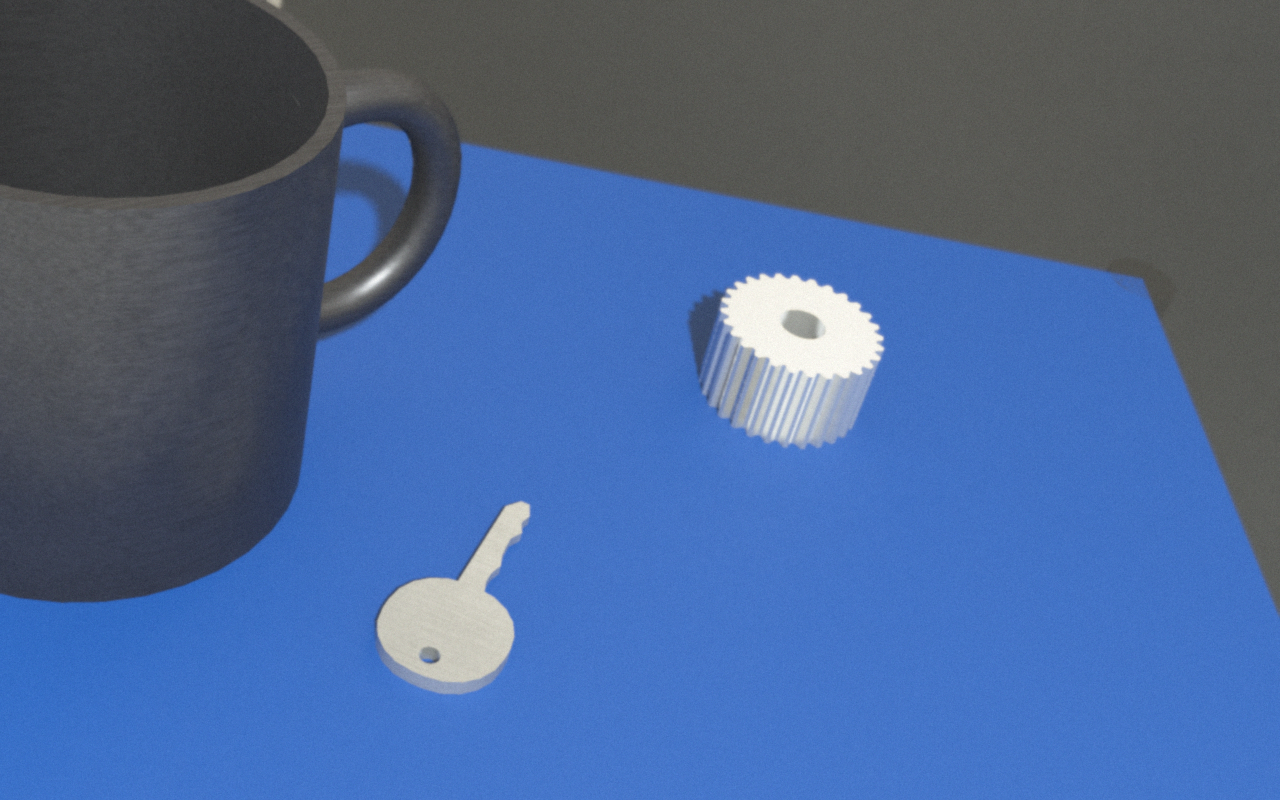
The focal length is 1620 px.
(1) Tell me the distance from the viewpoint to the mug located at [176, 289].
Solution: 25.0 cm
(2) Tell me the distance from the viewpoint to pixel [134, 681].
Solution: 27.6 cm
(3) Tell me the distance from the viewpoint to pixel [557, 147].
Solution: 115.8 cm
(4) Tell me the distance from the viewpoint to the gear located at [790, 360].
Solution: 35.4 cm
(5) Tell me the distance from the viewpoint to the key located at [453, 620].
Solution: 29.8 cm
